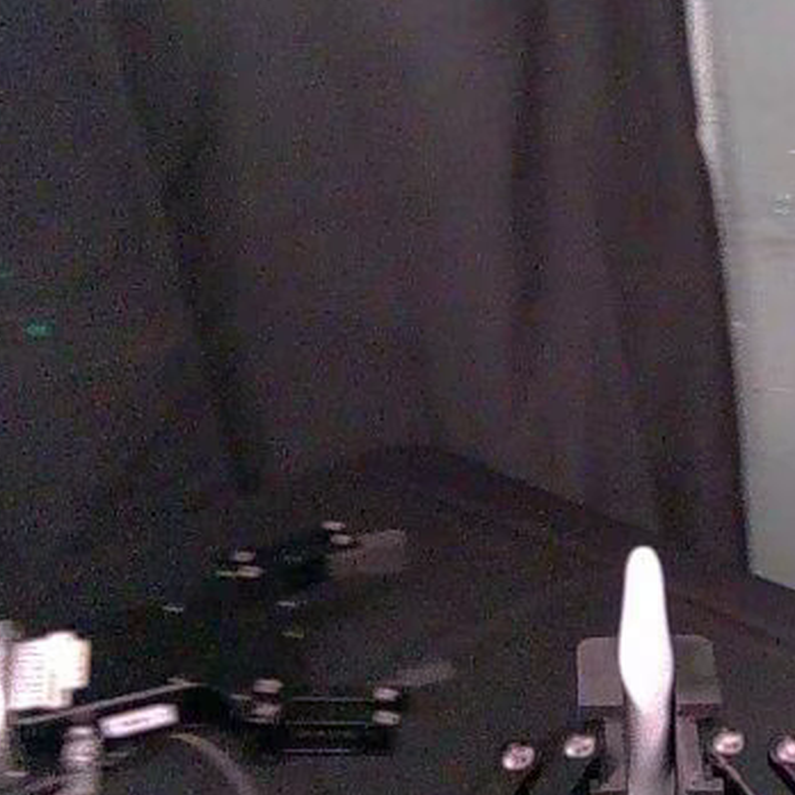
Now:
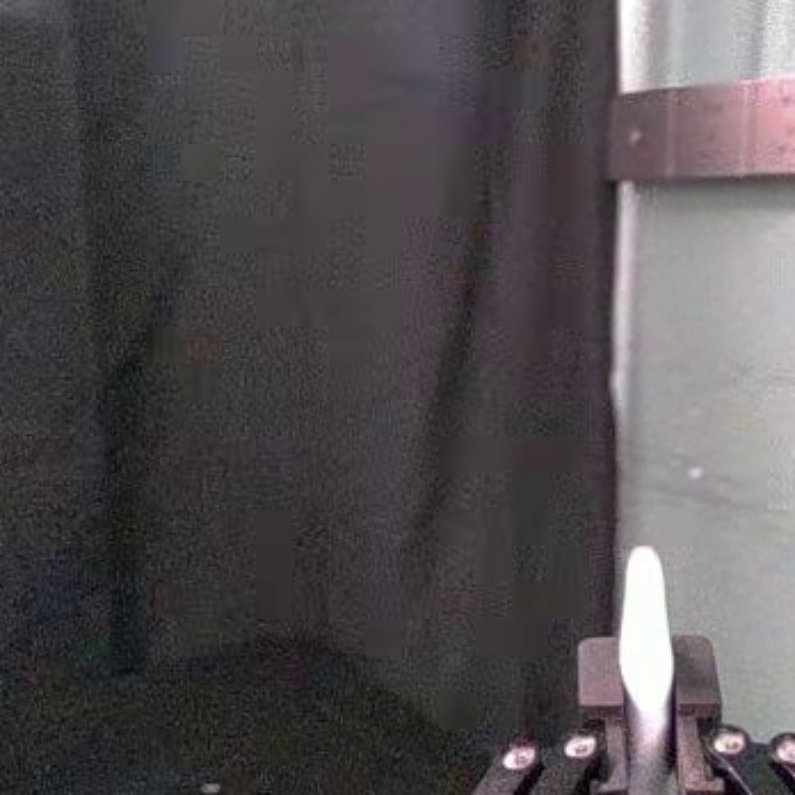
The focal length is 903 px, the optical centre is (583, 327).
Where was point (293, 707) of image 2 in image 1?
[417, 499]
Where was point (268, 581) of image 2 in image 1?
[372, 390]
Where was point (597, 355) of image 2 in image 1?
[679, 110]
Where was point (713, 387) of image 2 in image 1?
out of view
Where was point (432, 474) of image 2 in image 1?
[522, 260]
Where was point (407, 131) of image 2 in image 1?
out of view
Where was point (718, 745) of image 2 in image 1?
on the gripper
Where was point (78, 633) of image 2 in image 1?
[193, 457]
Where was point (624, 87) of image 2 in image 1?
out of view
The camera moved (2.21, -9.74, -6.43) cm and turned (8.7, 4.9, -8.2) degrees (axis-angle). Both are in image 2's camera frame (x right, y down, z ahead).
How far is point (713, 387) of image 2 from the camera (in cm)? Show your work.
In image 1: out of view, so can't triangulate
Estimated depth ≈ 89.7 cm
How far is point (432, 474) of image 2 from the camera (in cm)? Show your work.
In image 1: (522, 260)
Lens distortion: small
With the camera's turn undone = (522, 260) rotated by (-8.7, -4.9, 8.2) degrees = (444, 383)
Disparity in y = 383 - 474 = -91 px
Pixels from centre = 383 - 327 = 56 px
Depth = (focal length · move down - pixels from centre · move ahead) / disparity = (903 · (-9.74) - 56 · (-6.43)) / (-91) = (-8795.22 - (-360.08)) / (-91) = -8435.14 / (-91) = 92.7 cm
